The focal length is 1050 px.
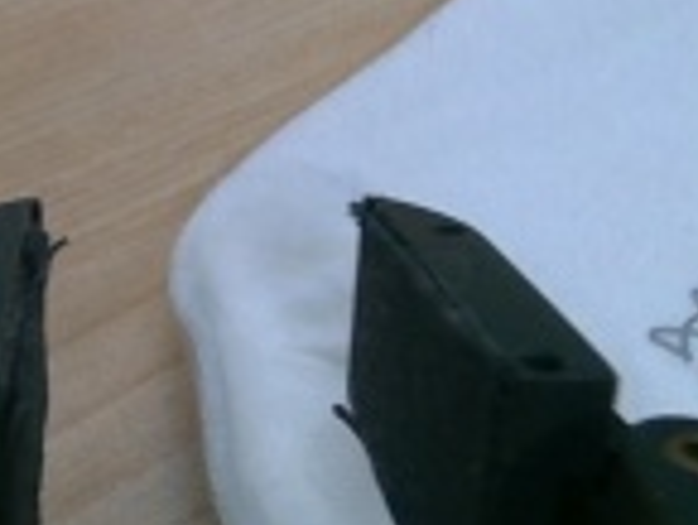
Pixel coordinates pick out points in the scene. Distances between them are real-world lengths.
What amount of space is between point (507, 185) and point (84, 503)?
7.7 cm

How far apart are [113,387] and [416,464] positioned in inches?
2.37

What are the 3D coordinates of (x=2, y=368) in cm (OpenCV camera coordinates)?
(-2.5, 0.8, 7.4)

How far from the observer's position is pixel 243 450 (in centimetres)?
11.5

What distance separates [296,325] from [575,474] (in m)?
0.055

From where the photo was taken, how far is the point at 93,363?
13.9 cm

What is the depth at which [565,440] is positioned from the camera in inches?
3.06

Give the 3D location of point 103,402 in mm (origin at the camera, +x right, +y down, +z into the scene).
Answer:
(-33, 19, 137)

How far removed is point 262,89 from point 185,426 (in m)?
0.057

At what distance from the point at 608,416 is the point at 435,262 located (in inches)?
0.80

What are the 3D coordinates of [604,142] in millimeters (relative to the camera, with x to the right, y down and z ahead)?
(36, -18, 169)

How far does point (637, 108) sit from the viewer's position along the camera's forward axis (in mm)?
172

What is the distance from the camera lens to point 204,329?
13.7 cm

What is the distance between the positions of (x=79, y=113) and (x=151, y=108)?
0.011 metres

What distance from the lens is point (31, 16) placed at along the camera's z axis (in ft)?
0.552

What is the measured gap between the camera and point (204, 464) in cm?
13.5

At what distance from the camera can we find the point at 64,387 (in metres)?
0.137

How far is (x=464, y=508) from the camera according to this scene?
3.22 inches
